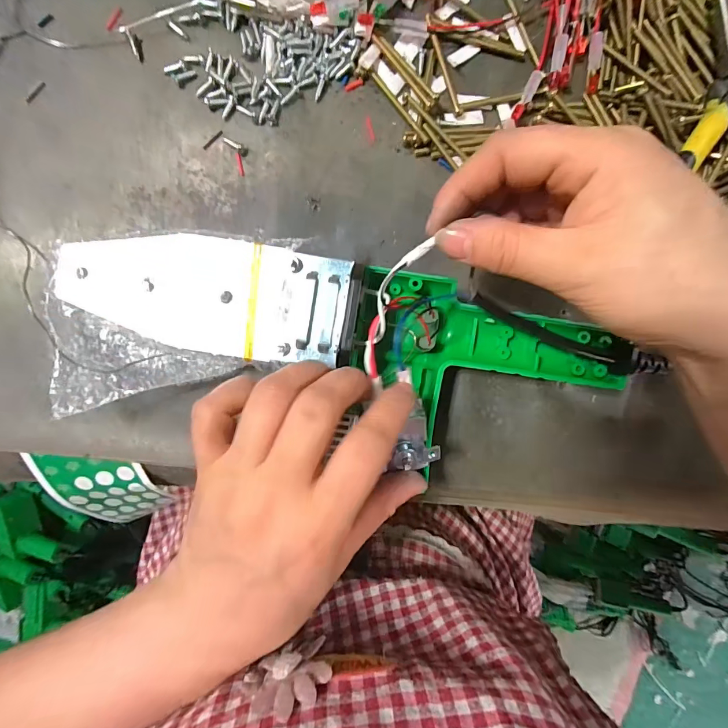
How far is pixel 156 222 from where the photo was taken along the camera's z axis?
21.9cm

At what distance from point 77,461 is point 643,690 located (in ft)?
5.00

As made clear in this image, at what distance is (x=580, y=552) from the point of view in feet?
2.82

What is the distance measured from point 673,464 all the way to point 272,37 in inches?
13.72

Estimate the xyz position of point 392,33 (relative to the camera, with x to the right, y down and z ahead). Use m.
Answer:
(0.017, -0.193, 0.214)

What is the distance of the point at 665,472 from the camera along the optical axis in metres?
0.23

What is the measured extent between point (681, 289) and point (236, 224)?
211 millimetres

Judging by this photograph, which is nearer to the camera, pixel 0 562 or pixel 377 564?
pixel 377 564

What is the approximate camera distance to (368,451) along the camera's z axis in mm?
153

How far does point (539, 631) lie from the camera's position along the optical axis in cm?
22.9

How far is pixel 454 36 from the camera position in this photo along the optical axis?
0.706ft

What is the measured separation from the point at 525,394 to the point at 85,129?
0.979ft

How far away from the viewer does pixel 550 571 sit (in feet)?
3.00

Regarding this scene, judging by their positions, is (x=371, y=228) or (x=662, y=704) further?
(x=662, y=704)

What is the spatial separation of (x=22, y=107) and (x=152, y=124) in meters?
0.07

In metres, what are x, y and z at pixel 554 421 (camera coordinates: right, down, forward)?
(0.121, 0.036, 0.238)

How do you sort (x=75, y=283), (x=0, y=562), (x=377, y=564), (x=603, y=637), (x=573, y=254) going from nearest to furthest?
(x=573, y=254) < (x=75, y=283) < (x=377, y=564) < (x=0, y=562) < (x=603, y=637)

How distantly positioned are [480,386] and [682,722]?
1539 mm

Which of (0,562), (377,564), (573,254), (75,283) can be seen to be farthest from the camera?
(0,562)

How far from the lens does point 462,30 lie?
213 mm

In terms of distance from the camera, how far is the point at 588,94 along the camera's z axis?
217mm

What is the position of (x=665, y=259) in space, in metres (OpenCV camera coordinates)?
(0.094, -0.033, 0.114)
